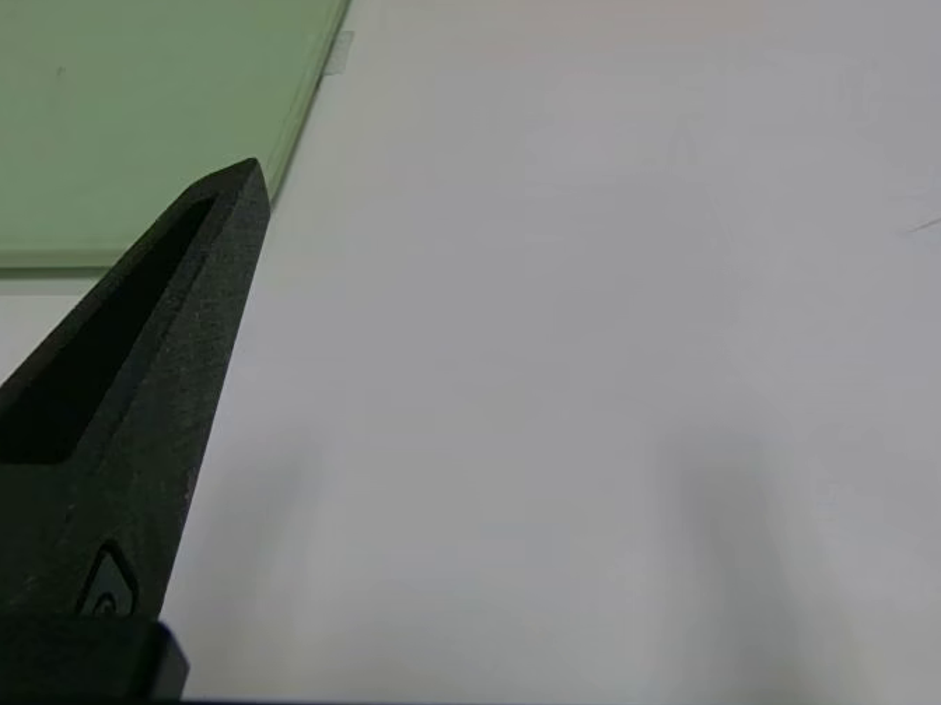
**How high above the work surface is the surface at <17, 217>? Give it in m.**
0.000 metres

